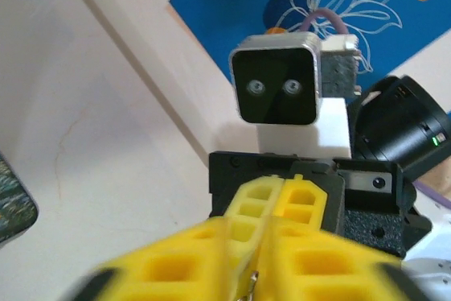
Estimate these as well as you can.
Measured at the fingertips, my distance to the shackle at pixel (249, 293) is 0.021m.
